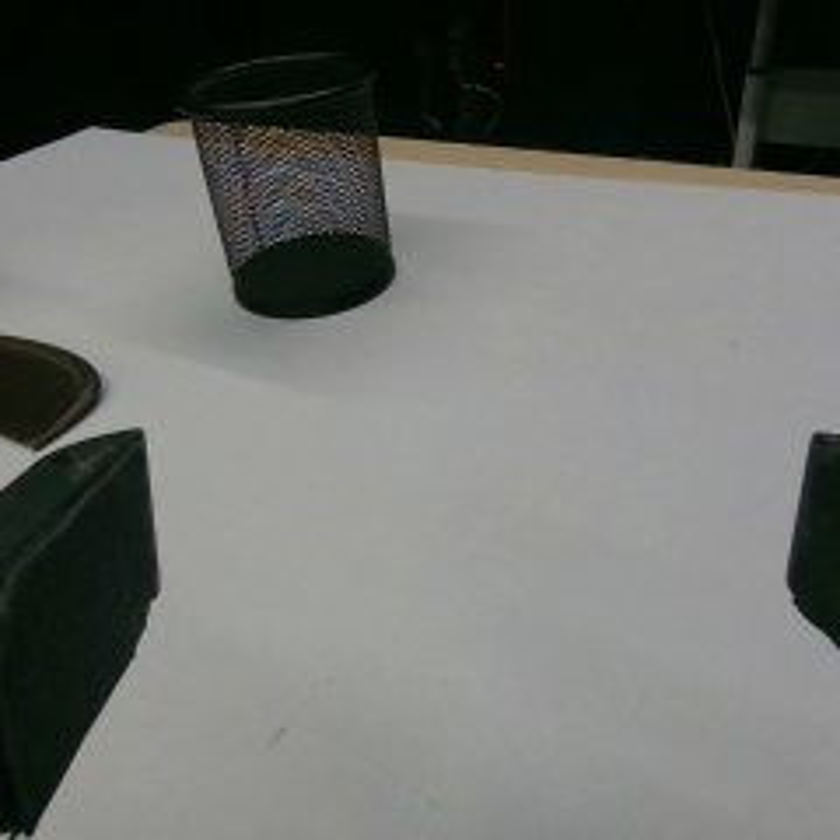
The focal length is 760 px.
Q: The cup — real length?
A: 5.1 inches
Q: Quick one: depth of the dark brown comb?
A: 12.9 inches
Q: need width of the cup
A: 3.0 inches
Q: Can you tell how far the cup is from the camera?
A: 11.8 inches
